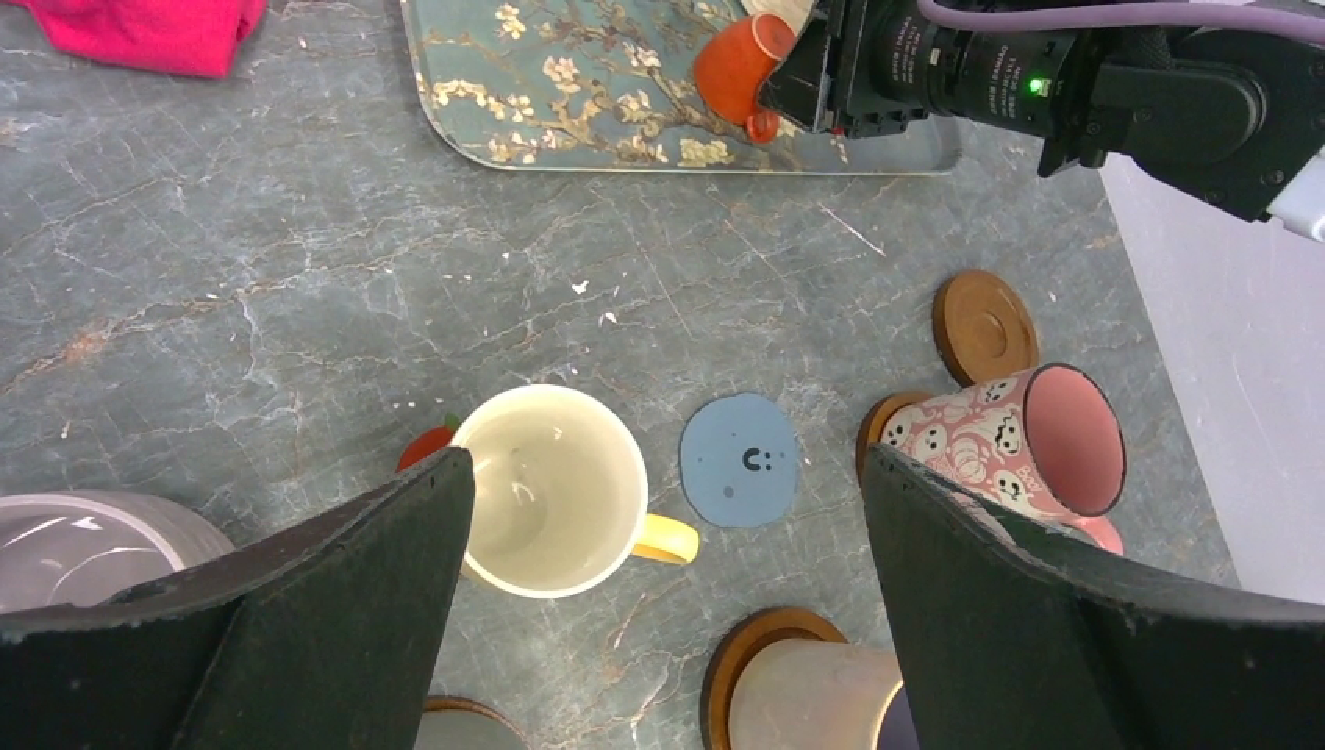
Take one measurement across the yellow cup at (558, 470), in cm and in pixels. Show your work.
Physical size ≈ 8.1 cm
Endpoints: (534, 384), (592, 587)
Size in the image = √((592 − 534)² + (587 − 384)²) = 211 px
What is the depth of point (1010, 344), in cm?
55.0
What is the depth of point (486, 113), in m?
0.397
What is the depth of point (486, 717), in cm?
31.2
